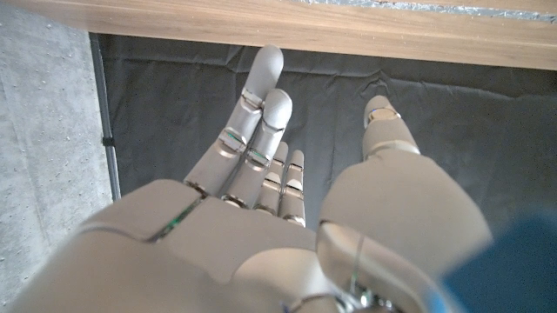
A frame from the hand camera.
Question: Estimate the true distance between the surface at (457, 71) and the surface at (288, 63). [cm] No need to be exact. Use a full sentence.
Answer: The straight-line distance between the surface at (457, 71) and the surface at (288, 63) is 46 cm.

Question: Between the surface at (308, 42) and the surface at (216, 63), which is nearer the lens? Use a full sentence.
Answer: Depth-wise, of the surface at (216, 63) and the surface at (308, 42), the nearer is the surface at (308, 42).

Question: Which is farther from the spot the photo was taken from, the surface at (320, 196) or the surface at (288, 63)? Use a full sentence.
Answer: Of the pair the surface at (320, 196) and the surface at (288, 63), the one farther out is the surface at (320, 196).

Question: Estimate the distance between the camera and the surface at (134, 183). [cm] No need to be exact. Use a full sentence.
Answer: The depth of the surface at (134, 183) is 61 cm.

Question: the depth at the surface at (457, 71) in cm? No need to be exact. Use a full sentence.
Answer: The z-distance from the camera to the surface at (457, 71) is 53 cm.

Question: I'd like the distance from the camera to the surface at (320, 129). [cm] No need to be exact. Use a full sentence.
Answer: The photo places the surface at (320, 129) at a depth of 56 cm.

